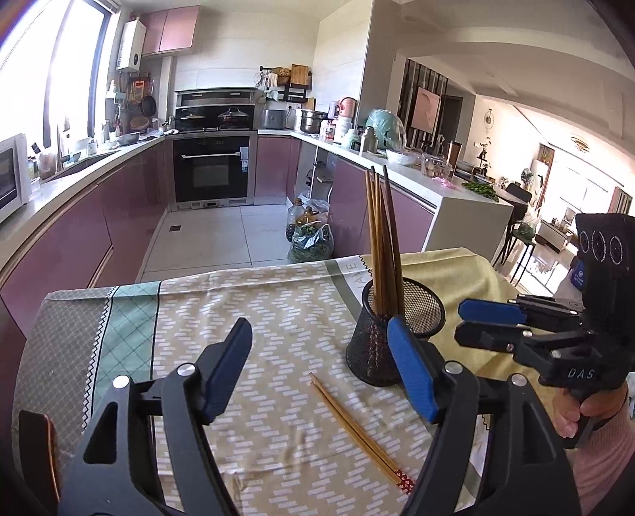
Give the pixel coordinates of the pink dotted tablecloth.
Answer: No pink dotted tablecloth in view
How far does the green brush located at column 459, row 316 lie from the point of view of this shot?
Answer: Green brush not visible
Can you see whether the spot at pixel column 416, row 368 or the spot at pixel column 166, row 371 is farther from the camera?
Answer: The spot at pixel column 166, row 371
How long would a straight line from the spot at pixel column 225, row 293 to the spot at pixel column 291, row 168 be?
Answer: ~2.25 meters
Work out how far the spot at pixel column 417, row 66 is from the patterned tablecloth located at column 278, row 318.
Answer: ~4.10 meters
